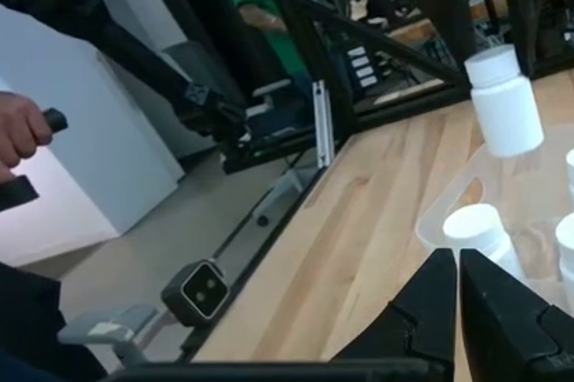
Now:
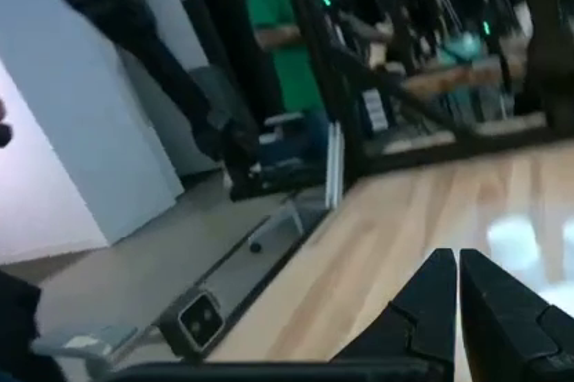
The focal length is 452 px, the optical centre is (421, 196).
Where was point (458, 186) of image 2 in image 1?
[451, 130]
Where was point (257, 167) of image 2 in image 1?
[246, 137]
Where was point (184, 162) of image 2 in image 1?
[179, 144]
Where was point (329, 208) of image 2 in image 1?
[322, 168]
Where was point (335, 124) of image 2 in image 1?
[319, 84]
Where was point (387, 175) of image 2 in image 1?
[378, 129]
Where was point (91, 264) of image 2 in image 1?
[105, 254]
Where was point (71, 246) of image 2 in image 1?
[85, 240]
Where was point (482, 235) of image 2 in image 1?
[478, 173]
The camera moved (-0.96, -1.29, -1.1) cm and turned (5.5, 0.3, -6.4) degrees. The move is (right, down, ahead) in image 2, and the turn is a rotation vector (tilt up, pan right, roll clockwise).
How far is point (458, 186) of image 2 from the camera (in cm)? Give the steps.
Match in image 1: (451, 130)
Lens distortion: small
With the camera's turn undone = (451, 130) rotated by (-5.5, -0.3, 6.4) degrees = (453, 177)
Shift in y = 177 − 186 = -9 px, too small to triangulate
Depth ≈ 66.0 cm
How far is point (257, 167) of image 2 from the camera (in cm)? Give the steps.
Match in image 1: (246, 137)
Lens distortion: small
With the camera's turn undone = (246, 137) rotated by (-5.5, -0.3, 6.4) degrees = (250, 161)
Shift in x = 250 − 257 = -7 px, too small to triangulate
Depth ≈ 90.5 cm
